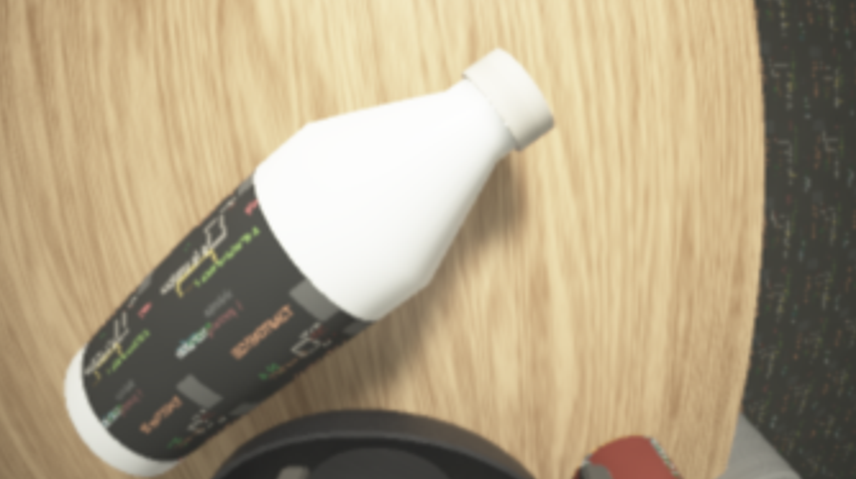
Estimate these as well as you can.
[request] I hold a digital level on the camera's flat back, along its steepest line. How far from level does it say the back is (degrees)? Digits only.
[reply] 15
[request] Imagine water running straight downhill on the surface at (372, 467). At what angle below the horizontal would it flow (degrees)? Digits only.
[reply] 0
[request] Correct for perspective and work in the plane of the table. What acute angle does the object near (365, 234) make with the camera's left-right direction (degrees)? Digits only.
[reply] 37
